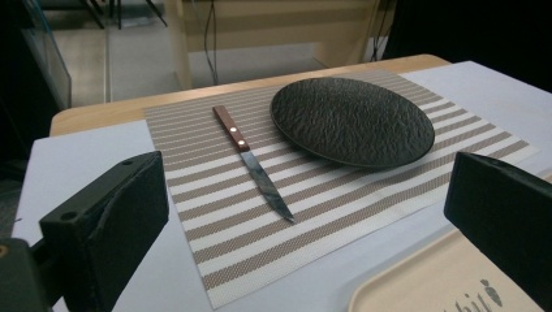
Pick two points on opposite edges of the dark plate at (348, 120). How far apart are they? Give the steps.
Real size ≈ 20.2 cm
Opposite edges: (275, 96), (429, 147)
Size in the image = √((429 - 275)² + (147 - 96)²) = 162 px
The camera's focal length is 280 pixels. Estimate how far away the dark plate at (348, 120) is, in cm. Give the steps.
Depth = focal length × real size / size in the image = 280 × 20.2 / 162 = 34.9 cm
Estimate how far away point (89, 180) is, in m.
0.276
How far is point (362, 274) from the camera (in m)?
0.223
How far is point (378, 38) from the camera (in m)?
1.919
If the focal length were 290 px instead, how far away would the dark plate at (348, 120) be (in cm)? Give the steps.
Depth = focal length × real size / size in the image = 290 × 20.2 / 162 = 36.2 cm
